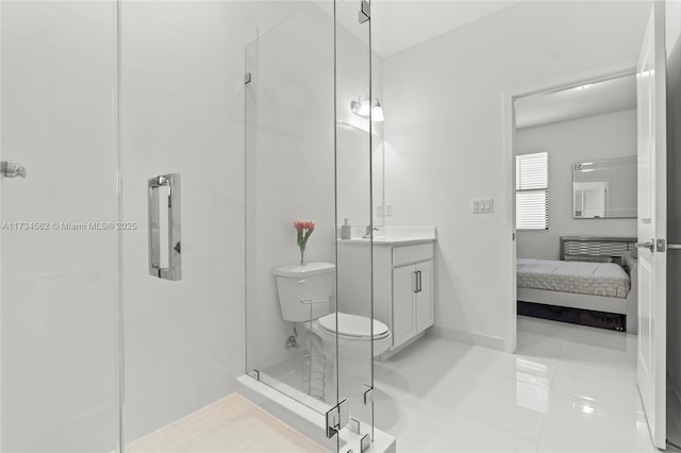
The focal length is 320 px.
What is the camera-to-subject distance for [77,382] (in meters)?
1.12

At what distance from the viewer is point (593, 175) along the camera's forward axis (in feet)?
14.7

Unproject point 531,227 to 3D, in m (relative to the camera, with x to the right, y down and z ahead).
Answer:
(2.93, 0.01, 4.96)

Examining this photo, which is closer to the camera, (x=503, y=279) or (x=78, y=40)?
(x=78, y=40)

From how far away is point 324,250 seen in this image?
1269 millimetres

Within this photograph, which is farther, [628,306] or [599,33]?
[628,306]

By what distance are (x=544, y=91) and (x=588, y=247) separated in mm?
3163

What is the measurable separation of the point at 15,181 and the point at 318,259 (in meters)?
1.01

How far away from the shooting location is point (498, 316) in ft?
8.05

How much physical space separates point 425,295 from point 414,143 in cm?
134

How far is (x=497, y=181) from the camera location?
2.45m

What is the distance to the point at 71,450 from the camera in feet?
3.62

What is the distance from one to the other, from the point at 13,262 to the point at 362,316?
1176 millimetres

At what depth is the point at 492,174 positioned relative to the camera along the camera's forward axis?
8.13ft

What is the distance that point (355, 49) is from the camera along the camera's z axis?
128 centimetres

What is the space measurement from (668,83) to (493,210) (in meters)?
1.15

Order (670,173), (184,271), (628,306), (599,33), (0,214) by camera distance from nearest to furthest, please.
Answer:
(0,214) → (184,271) → (670,173) → (599,33) → (628,306)

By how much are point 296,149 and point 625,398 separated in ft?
7.08

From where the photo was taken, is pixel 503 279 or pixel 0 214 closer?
pixel 0 214

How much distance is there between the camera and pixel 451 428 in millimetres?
1506

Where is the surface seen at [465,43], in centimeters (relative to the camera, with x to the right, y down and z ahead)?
(102, -150, 264)

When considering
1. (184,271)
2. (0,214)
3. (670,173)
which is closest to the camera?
(0,214)

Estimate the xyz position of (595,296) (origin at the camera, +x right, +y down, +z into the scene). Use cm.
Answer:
(232, 63, 294)
